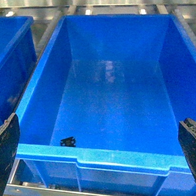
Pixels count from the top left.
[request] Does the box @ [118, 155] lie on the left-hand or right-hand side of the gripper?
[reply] right
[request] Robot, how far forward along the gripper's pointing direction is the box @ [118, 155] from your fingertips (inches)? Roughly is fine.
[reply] 4 inches
